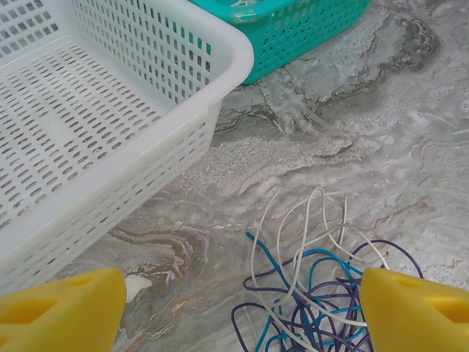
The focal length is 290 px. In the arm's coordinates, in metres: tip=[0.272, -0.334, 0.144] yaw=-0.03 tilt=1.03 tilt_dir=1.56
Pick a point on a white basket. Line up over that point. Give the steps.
White basket: at (106, 116)
Spot straight below the gripper: (248, 328)
Offset right in the image ≈ -0.144 m
Offset up in the image ≈ 0.193 m
Image right, in the arm's axes = (cos(yaw), sin(yaw)) = (cos(-0.03), sin(-0.03)) = (1.000, -0.030)
Image up, in the arm's axes = (-sin(yaw), cos(yaw)) = (0.030, 1.000)
Move = offset right * image right + offset up * image up = -0.144 * (1.000, -0.030) + 0.193 * (0.030, 1.000) = (-0.138, 0.197) m
Goal = tip + move = (0.272, -0.334) + (-0.138, 0.197) = (0.134, -0.137) m
Length of the move = sqrt((-0.138)^2 + 0.197^2) = 0.241 m
Lined up before the move (within 0.02 m)? 0.241 >= 0.02, so no
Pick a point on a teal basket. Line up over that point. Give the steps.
Teal basket: at (282, 28)
Spot straight below the gripper: (248, 328)
Offset right in the image ≈ 0.036 m
Offset up in the image ≈ 0.235 m
Image right, in the arm's axes = (cos(yaw), sin(yaw)) = (cos(-0.03), sin(-0.03)) = (1.000, -0.030)
Image up, in the arm's axes = (-sin(yaw), cos(yaw)) = (0.030, 1.000)
Move = offset right * image right + offset up * image up = 0.036 * (1.000, -0.030) + 0.235 * (0.030, 1.000) = (0.043, 0.234) m
Goal = tip + move = (0.272, -0.334) + (0.043, 0.234) = (0.315, -0.100) m
Length of the move = sqrt(0.043^2 + 0.234^2) = 0.238 m
Lined up before the move (within 0.02 m)? 0.238 >= 0.02, so no
